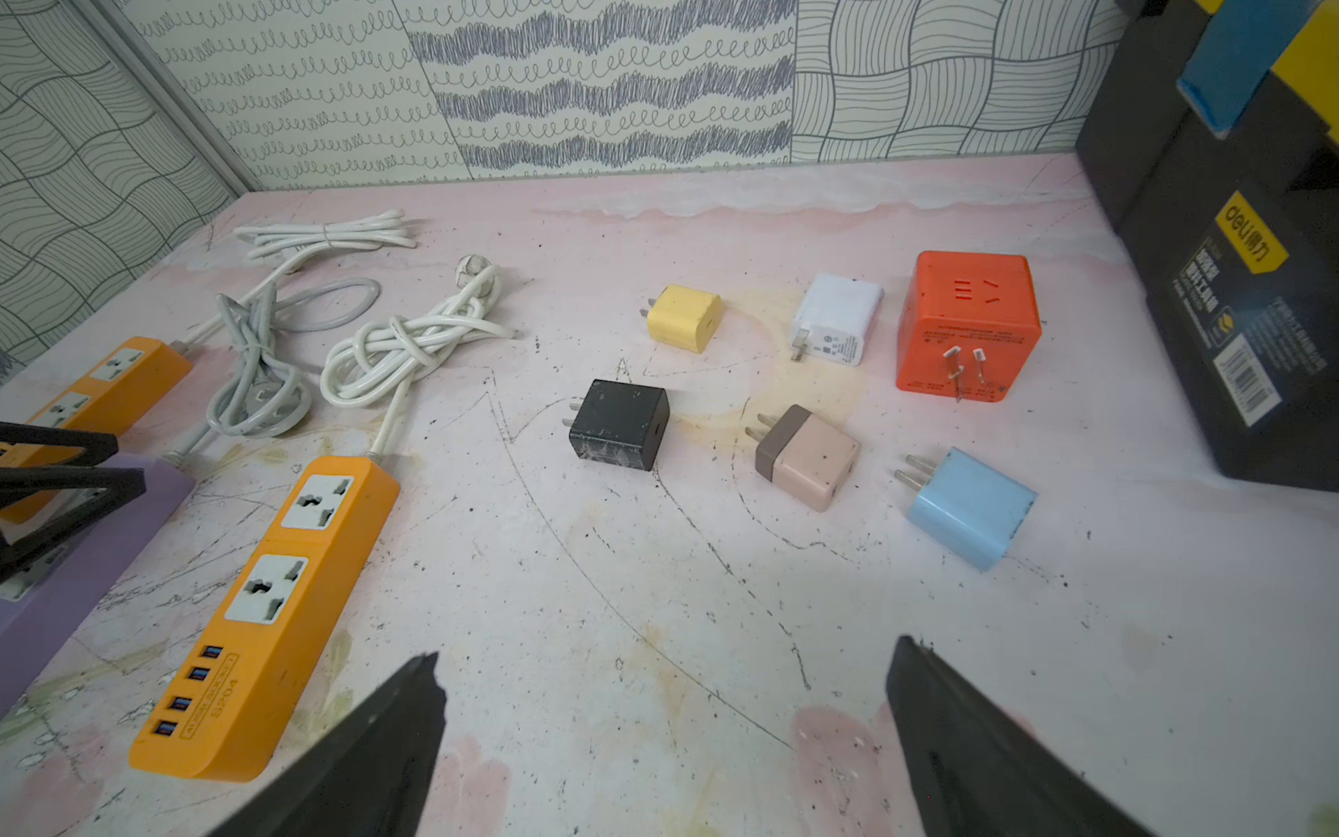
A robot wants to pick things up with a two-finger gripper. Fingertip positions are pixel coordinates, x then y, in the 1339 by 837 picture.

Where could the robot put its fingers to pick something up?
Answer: [[225, 369], [297, 329]]

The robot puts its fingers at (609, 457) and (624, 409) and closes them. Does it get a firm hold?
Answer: No

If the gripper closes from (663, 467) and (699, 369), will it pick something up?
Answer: No

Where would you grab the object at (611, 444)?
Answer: [[591, 493], [653, 382]]

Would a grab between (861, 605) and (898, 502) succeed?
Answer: No

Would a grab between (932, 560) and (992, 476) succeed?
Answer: Yes

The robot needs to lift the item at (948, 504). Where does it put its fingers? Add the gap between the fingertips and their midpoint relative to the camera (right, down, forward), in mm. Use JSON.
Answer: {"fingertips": [[907, 566], [965, 445]], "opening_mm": 81, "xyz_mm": [149, 46, 253]}

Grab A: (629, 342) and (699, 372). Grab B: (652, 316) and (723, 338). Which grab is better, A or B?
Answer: B

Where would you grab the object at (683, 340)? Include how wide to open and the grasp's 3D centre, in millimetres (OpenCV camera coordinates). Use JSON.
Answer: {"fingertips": [[647, 306], [725, 356]], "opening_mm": 85, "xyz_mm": [16, -58, 361]}

